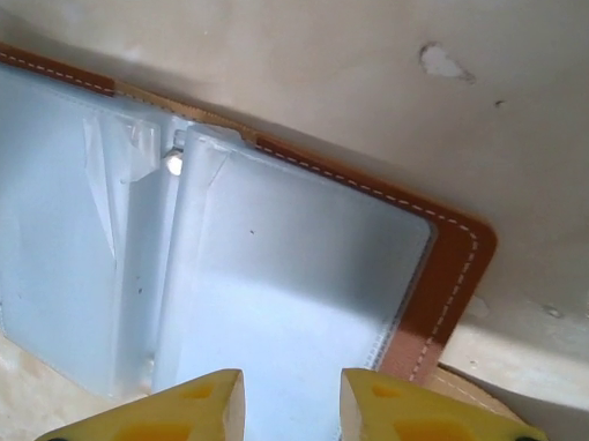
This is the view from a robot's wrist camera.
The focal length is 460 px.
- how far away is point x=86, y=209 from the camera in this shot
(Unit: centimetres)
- 12.3 centimetres
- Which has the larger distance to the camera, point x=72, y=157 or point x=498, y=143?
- point x=72, y=157
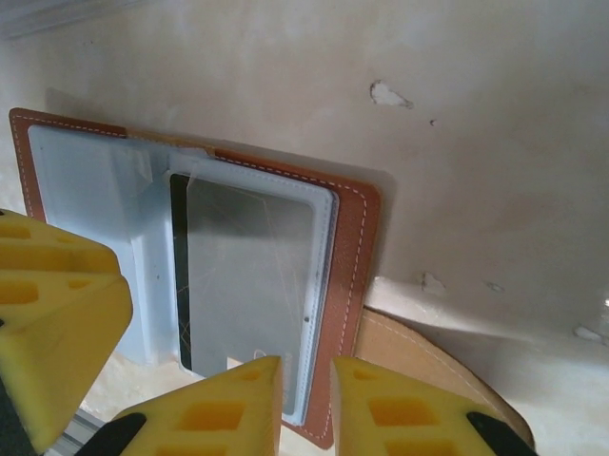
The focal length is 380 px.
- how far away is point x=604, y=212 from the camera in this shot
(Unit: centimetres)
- 8.3 centimetres
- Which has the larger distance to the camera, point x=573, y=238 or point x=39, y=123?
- point x=39, y=123
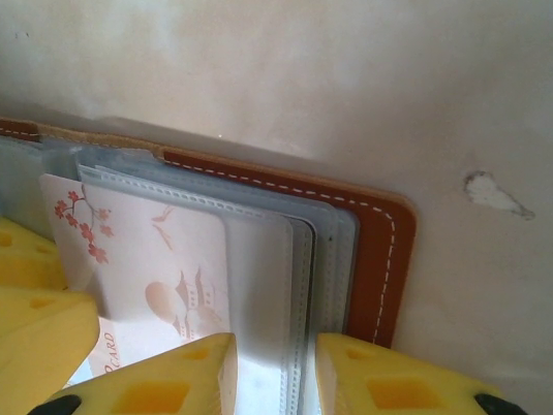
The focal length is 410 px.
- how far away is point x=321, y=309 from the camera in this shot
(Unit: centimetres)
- 8.8 centimetres
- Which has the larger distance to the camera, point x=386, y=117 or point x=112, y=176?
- point x=112, y=176
